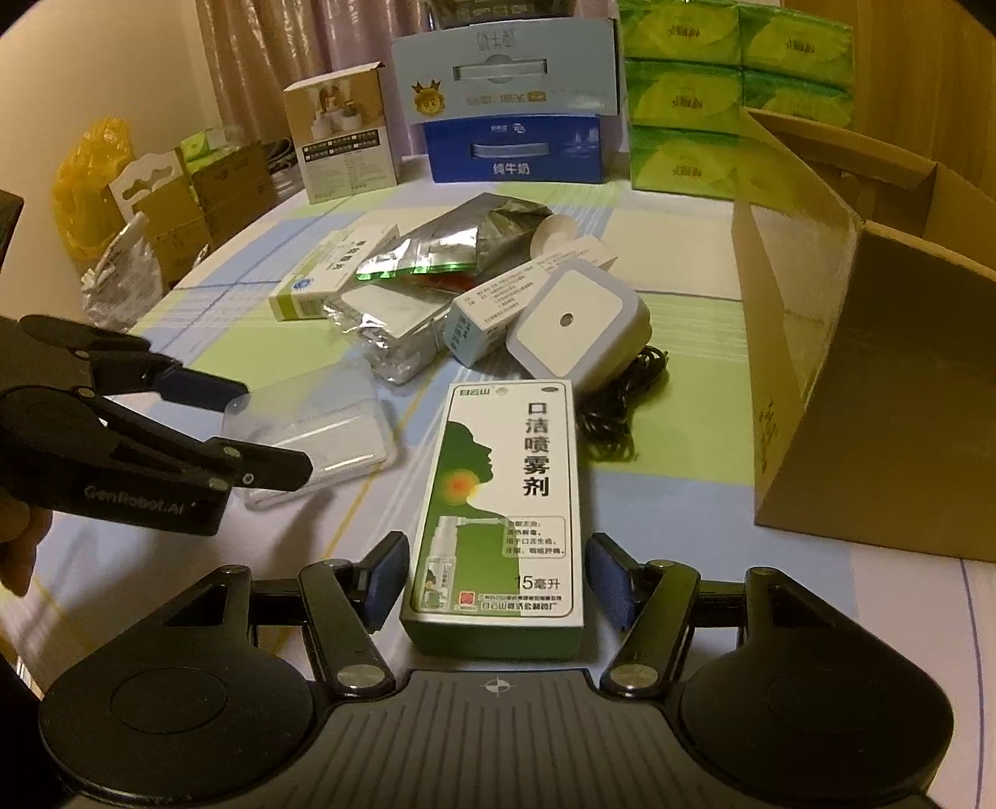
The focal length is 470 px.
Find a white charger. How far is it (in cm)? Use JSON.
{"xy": [586, 324], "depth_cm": 21.9}
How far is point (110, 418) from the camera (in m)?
0.119
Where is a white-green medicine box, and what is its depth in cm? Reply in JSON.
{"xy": [496, 557], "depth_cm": 13.0}
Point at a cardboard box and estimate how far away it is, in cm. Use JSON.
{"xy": [554, 66], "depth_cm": 40.6}
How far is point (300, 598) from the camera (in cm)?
8.4
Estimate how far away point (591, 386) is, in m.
0.216
